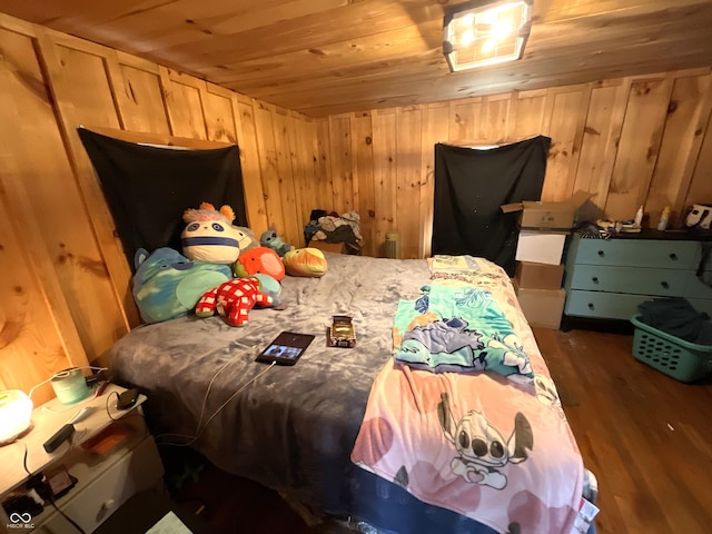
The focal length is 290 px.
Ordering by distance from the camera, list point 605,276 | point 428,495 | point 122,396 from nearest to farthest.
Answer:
1. point 428,495
2. point 122,396
3. point 605,276

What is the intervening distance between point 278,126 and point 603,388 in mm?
3306

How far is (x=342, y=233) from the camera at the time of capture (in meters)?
3.14

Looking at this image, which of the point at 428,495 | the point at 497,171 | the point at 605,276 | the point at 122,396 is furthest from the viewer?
the point at 497,171

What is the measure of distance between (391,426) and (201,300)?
1.18 meters

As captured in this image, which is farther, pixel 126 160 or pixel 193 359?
pixel 126 160

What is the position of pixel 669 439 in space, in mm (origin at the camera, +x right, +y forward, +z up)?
(1630, 1530, -901)

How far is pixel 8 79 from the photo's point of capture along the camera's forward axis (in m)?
1.18

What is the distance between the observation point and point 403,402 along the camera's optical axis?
0.94m

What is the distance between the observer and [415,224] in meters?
3.39

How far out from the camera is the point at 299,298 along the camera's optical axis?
1818 mm

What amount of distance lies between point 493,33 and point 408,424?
149 cm

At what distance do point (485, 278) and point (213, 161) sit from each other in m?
2.00

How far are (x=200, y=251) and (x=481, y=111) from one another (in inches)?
109

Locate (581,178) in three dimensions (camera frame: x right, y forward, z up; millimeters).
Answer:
(2069, 2699, 812)

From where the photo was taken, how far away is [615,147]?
2543 millimetres

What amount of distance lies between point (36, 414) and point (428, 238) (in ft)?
10.4

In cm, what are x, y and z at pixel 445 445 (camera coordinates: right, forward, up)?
(25, 84, -51)

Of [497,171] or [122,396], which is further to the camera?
[497,171]

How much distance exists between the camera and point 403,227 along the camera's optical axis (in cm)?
346

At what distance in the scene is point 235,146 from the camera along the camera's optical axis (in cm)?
224

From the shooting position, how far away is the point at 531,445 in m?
0.79

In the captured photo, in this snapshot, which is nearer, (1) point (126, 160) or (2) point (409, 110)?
(1) point (126, 160)
